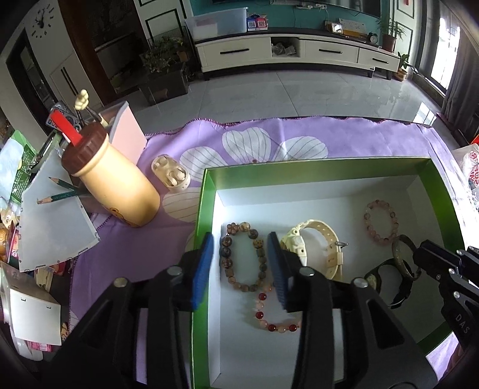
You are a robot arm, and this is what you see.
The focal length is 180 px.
Does the open earbud case measure less than 0.62 inches from side to side? Return JSON.
=> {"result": false}
As seen in the photo, which lies farther from the camera: the brown cap or the pink box located at (x=126, y=132)? Return JSON.
=> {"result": "pink box"}
Determine whether the open earbud case or the cream watch is closer to the camera. Return JSON.
=> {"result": "cream watch"}
Could you work out the distance between the green box located at (x=207, y=191) and the brown cap located at (x=86, y=149), in inches? Return JSON.
=> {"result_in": 4.9}
